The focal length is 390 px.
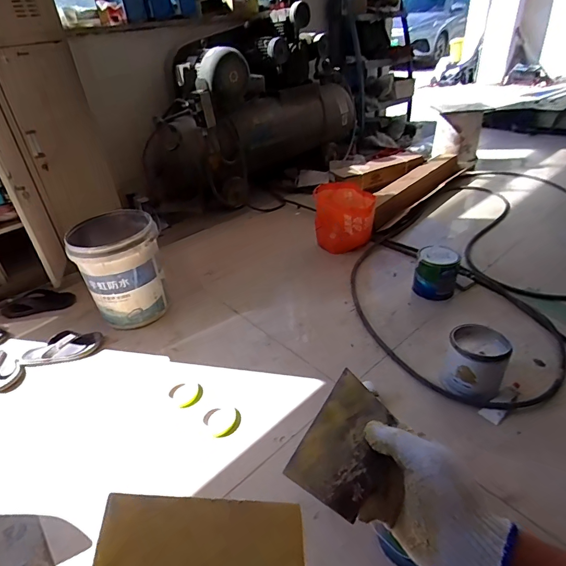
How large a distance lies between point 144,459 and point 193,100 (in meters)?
1.646

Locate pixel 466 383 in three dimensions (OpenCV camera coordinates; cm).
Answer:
(51.8, 28.6, 111.8)

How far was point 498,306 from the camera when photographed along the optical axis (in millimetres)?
1459

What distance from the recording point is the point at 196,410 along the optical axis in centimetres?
115.3

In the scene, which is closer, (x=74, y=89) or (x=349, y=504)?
(x=349, y=504)

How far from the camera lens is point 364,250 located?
193.4cm

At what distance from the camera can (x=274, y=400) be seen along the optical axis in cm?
115.0

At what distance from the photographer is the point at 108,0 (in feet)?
6.427

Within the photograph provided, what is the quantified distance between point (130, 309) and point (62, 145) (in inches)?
32.56

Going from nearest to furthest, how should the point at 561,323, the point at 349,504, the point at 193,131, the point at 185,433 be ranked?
the point at 349,504 < the point at 185,433 < the point at 561,323 < the point at 193,131

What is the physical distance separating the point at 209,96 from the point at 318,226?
2.742ft

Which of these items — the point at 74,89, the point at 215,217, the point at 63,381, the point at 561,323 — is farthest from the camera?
the point at 215,217

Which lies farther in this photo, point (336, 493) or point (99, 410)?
point (99, 410)

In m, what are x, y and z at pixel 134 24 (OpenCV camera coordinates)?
(-0.780, -1.356, 2.033)

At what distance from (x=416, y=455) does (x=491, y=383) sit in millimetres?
891

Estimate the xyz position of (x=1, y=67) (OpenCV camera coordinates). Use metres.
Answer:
(-1.056, -0.806, 1.436)

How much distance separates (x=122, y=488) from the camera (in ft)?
3.182

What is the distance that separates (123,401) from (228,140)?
57.82 inches

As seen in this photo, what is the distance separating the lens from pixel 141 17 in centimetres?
202.0

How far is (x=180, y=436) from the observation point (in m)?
1.093

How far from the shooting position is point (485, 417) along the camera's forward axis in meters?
1.122

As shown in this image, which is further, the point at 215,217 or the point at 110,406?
the point at 215,217

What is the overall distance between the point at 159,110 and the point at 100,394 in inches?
70.40
